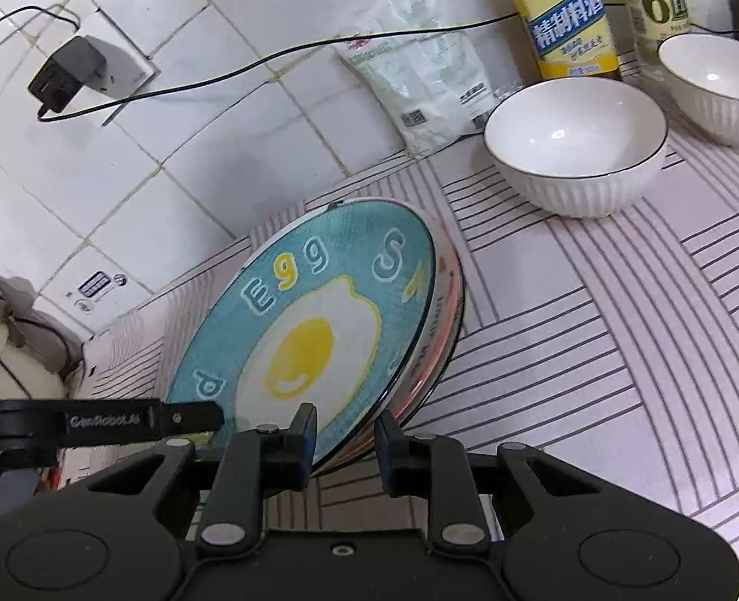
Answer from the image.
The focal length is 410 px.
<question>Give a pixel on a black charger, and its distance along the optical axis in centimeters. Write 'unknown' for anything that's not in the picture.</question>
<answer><67, 73>, 21.1 cm</answer>
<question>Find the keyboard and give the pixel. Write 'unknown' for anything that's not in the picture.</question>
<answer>unknown</answer>
